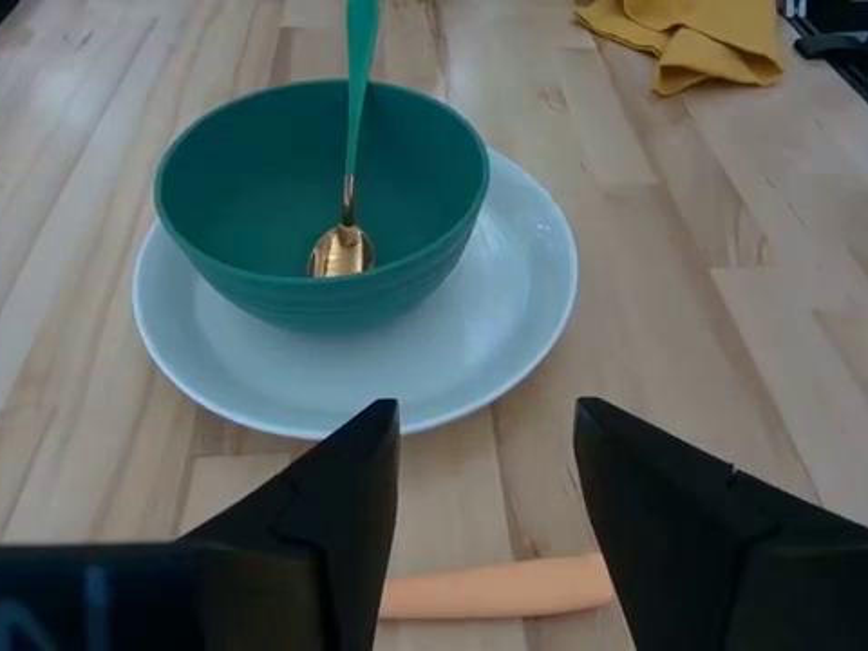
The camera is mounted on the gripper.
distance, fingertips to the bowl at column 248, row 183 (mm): 247
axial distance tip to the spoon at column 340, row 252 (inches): 8
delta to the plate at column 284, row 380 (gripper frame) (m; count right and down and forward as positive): [-0.08, 0.06, 0.16]
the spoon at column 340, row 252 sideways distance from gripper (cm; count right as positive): -6
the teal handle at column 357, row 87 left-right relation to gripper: left
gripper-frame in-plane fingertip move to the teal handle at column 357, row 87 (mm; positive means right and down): [-54, -71]
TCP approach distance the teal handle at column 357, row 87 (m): 0.23
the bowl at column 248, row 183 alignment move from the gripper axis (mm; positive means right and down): [-112, -24]
